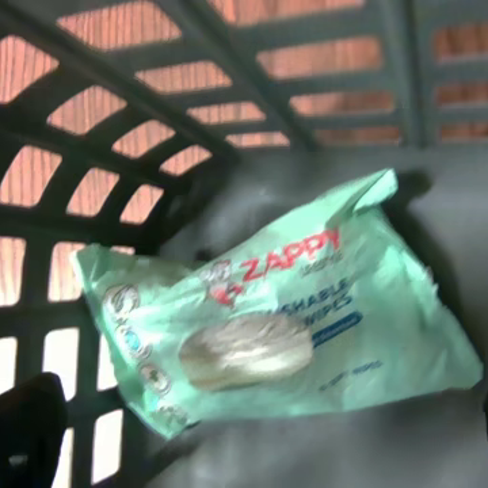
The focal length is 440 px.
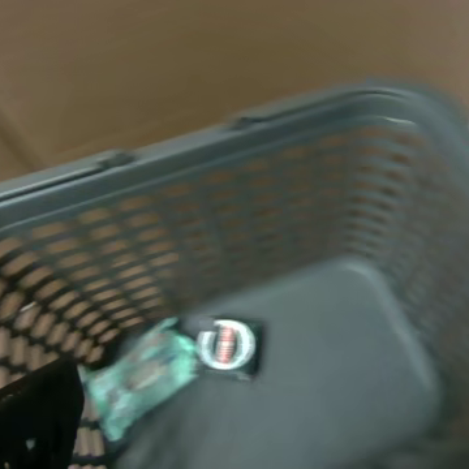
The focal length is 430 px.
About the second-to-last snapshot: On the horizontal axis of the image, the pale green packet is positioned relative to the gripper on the right.
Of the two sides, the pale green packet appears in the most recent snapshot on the left.
